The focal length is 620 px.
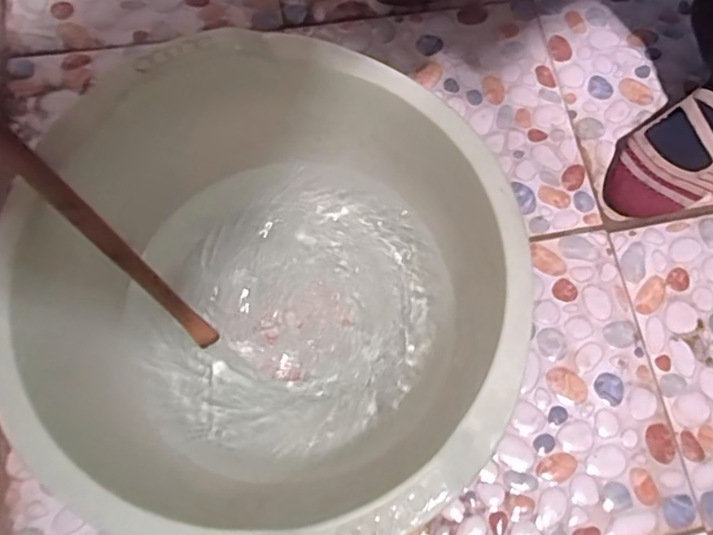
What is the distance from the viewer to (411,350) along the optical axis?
0.603 m

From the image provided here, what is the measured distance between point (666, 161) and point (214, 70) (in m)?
0.451

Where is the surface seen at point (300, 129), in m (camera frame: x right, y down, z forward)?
(-0.052, -0.134, 0.614)

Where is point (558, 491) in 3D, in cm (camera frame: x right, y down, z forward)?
(19.1, 21.0, 57.4)

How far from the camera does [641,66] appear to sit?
71.0cm

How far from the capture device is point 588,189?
66.4cm

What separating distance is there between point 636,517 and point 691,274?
0.256m

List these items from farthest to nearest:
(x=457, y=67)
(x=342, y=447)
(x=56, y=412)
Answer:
1. (x=457, y=67)
2. (x=342, y=447)
3. (x=56, y=412)

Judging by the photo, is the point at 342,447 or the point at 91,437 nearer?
the point at 91,437

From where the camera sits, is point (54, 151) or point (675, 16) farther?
point (675, 16)

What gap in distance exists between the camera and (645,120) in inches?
27.26

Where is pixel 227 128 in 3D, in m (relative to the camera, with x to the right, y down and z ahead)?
(-0.116, -0.129, 0.593)

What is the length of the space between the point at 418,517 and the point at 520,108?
0.474 metres

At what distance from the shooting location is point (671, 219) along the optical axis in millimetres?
649

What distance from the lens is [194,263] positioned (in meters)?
0.636

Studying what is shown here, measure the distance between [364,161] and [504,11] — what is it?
294 mm

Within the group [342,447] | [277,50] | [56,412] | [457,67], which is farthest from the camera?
[457,67]

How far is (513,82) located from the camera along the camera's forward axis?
0.703m

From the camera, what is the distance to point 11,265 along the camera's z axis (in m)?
0.470

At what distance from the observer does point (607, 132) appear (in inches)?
26.92

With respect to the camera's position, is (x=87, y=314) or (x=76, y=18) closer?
(x=87, y=314)

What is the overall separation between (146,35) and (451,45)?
34.7 cm

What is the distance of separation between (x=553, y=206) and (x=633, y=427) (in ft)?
0.791
